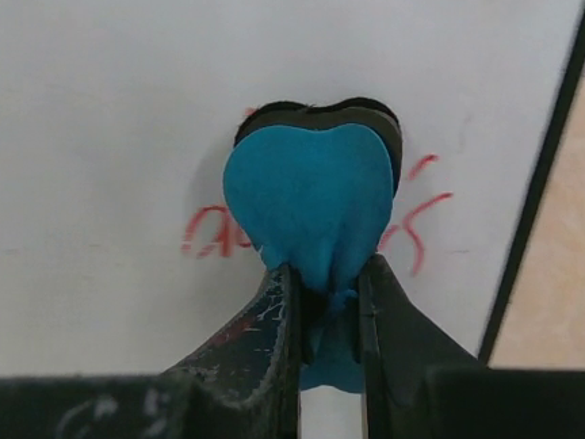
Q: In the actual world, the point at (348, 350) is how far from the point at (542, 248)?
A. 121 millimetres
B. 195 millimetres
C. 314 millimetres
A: B.
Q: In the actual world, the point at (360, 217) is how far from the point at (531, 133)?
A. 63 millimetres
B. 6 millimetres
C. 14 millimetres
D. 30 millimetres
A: A.
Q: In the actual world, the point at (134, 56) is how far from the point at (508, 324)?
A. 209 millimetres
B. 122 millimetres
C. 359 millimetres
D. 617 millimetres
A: A.
